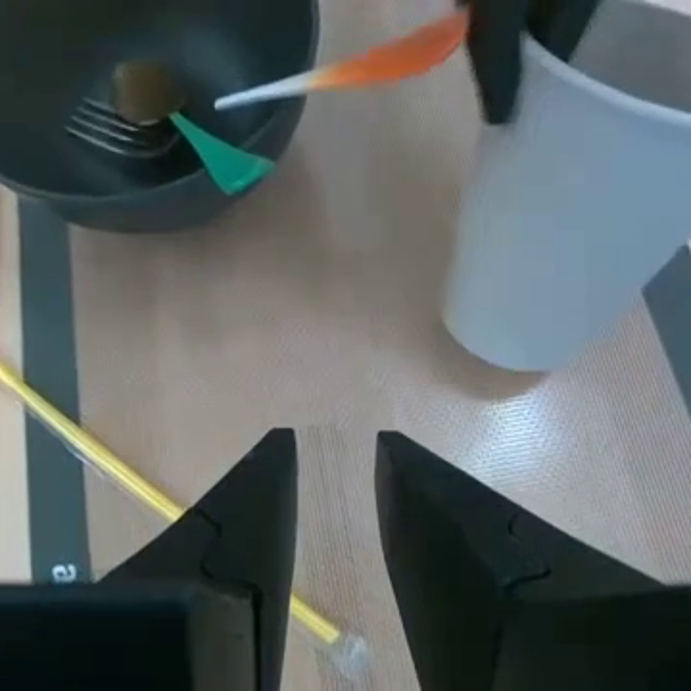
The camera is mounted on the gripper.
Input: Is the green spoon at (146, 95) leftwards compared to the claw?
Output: Yep
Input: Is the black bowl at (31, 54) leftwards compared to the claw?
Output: Yep
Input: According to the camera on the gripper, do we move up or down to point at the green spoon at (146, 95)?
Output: Up
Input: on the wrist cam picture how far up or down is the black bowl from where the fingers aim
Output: 8.2 centimeters up
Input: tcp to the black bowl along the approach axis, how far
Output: 21.4 centimeters
